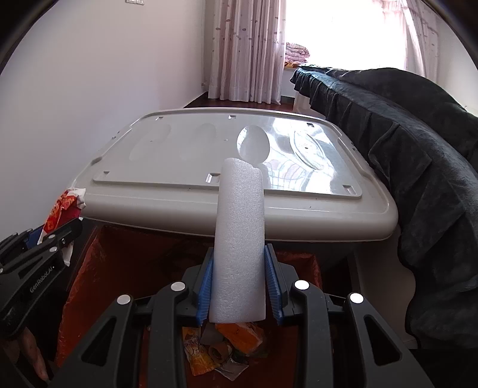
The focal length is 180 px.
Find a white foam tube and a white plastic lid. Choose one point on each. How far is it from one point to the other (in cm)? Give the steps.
White foam tube: pixel (238, 294), depth ≈ 9.6 cm
White plastic lid: pixel (156, 175), depth ≈ 28.0 cm
Gap in the image plane ≈ 17.1 cm
Depth gap = 28.0 − 9.6 = 18.4 cm
Total distance = √(gap in the image plane² + depth gap²) = √(17.1² + 18.4²) = 25.1 cm
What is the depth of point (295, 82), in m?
1.02
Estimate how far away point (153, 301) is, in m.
0.07
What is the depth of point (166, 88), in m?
1.02
